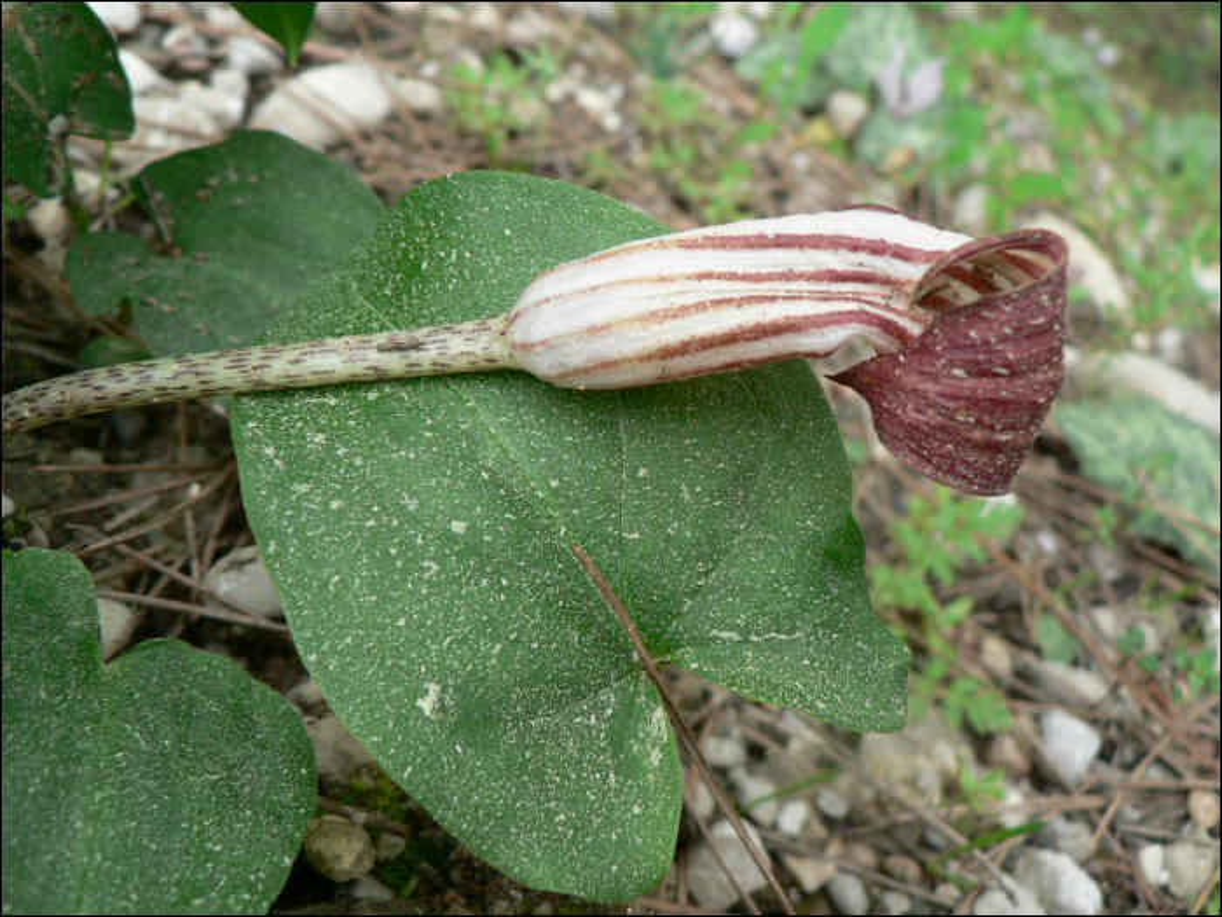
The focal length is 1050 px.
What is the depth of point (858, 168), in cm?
27.8
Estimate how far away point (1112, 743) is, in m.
0.195
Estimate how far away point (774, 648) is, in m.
0.128
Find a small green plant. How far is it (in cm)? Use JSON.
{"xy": [913, 591], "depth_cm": 18.8}
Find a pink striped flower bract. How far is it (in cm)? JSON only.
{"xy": [819, 301], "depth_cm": 11.8}
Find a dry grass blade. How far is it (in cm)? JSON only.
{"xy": [685, 730], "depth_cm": 12.7}
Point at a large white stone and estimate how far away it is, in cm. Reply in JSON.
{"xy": [325, 103], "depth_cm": 21.4}
